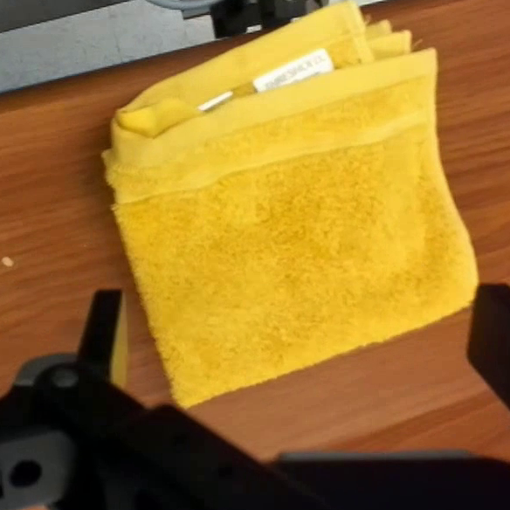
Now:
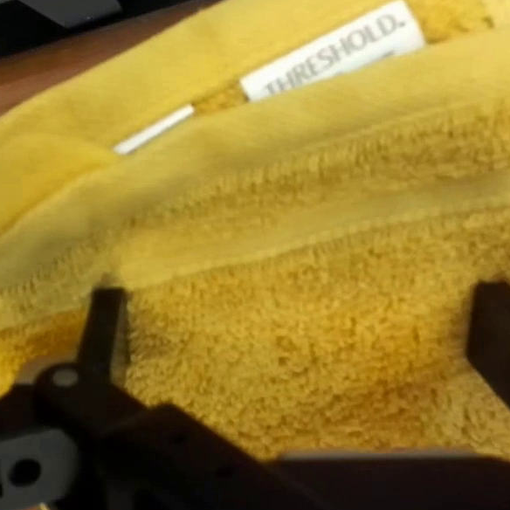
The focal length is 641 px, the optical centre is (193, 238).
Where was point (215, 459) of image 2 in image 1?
on the gripper
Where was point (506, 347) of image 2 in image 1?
on the gripper
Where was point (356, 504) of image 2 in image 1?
on the gripper
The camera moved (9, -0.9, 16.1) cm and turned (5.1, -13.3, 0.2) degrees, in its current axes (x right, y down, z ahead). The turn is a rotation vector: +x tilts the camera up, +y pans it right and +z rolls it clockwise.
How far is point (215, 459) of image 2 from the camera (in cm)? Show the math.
In image 1: it moves with the camera, so can't triangulate
Depth by eye ≈ 8.6 cm
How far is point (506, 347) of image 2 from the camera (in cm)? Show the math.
In image 1: it moves with the camera, so can't triangulate
Depth by eye ≈ 14.5 cm
